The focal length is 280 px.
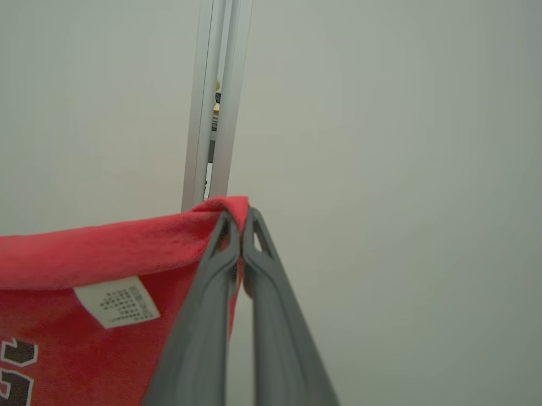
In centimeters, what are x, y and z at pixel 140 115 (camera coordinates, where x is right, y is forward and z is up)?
(-22.5, 45.2, 15.1)

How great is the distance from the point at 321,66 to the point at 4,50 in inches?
21.87

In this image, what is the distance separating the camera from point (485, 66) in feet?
1.475

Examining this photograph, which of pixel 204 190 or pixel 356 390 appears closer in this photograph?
pixel 204 190

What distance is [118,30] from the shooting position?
1.401 feet

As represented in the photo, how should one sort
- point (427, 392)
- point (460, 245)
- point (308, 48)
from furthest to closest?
point (427, 392) → point (460, 245) → point (308, 48)

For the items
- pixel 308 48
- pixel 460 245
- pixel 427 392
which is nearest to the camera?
pixel 308 48

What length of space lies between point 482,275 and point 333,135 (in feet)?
1.193

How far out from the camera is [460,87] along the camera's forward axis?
455mm

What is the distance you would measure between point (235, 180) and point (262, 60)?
0.202 m

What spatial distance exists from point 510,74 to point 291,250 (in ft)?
1.480

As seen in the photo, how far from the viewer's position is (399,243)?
499 mm

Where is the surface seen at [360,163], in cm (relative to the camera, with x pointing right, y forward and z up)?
(14.8, 47.4, 6.6)

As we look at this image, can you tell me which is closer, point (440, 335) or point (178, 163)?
point (178, 163)

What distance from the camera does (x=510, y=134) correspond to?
0.468m

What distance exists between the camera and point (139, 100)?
448mm

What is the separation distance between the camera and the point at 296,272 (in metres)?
0.509

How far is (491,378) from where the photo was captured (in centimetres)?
55.0

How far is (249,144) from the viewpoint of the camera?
1.535 ft

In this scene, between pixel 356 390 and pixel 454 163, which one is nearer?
pixel 454 163

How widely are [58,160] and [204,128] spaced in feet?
0.909

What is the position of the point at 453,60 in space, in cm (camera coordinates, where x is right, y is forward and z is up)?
(28.7, 44.8, 22.5)

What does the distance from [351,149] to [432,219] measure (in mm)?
184
